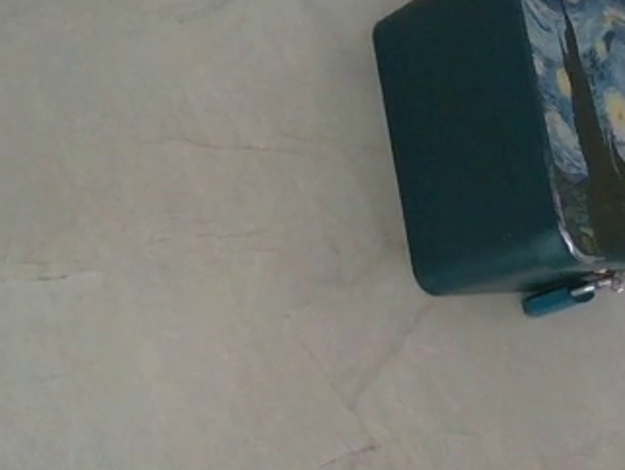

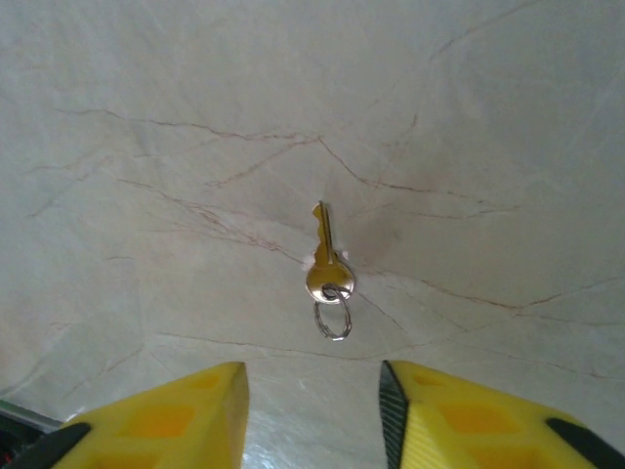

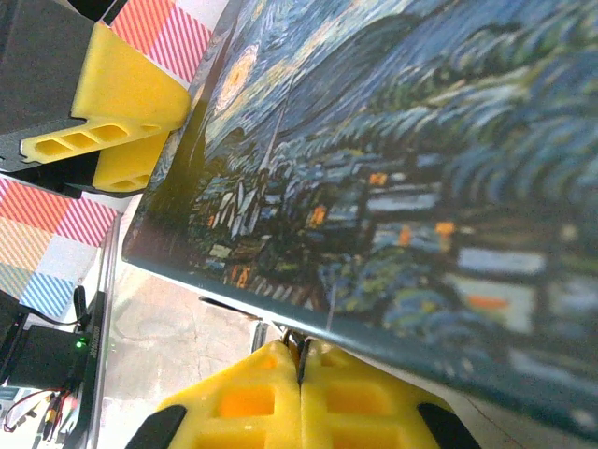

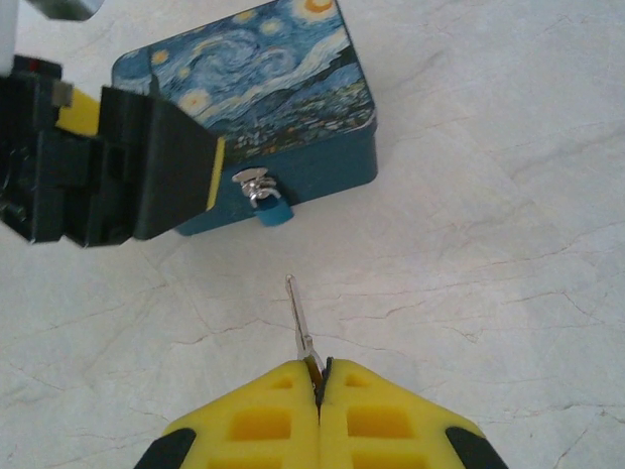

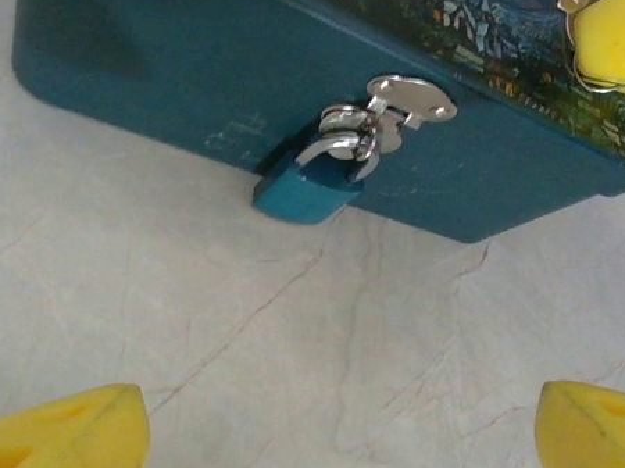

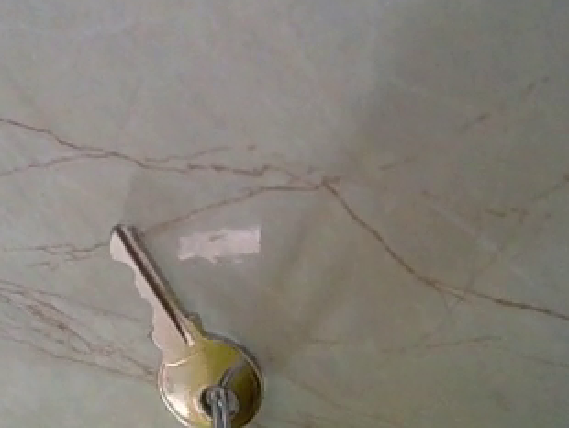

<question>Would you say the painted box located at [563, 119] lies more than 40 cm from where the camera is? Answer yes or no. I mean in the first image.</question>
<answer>no</answer>
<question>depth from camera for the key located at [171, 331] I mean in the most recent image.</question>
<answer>~9.4 cm</answer>
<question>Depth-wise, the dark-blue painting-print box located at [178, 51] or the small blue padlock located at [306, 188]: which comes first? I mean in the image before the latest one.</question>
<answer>the dark-blue painting-print box</answer>
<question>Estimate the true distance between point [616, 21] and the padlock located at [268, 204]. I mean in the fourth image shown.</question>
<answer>~30.9 cm</answer>
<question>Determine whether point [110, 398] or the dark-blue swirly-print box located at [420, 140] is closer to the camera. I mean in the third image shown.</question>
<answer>the dark-blue swirly-print box located at [420, 140]</answer>
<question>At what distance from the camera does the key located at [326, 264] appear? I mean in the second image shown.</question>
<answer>~10.9 cm</answer>
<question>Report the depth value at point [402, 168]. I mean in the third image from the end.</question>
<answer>~30.2 cm</answer>
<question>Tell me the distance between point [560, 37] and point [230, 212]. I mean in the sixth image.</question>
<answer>~3.8 cm</answer>
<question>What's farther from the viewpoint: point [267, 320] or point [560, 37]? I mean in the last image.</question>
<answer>point [267, 320]</answer>
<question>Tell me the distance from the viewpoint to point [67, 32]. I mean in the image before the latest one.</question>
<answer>~11.7 cm</answer>
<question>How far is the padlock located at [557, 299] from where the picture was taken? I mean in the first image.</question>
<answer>~34.2 cm</answer>
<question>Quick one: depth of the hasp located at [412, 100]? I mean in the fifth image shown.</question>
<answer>~12.4 cm</answer>
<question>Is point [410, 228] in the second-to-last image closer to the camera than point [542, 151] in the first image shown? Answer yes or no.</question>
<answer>yes</answer>
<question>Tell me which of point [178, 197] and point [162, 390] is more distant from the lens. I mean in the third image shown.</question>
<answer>point [162, 390]</answer>
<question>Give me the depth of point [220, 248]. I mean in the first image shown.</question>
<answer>~25.6 cm</answer>
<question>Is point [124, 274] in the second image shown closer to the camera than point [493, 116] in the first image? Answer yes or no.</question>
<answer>yes</answer>
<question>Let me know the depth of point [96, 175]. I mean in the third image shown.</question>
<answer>~17.5 cm</answer>
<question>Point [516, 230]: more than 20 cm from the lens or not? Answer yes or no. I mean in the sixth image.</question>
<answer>no</answer>
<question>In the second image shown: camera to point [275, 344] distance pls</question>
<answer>~13.6 cm</answer>
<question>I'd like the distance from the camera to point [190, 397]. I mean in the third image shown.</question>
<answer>~6.7 cm</answer>
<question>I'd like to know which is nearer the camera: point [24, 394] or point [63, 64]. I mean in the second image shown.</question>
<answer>point [63, 64]</answer>
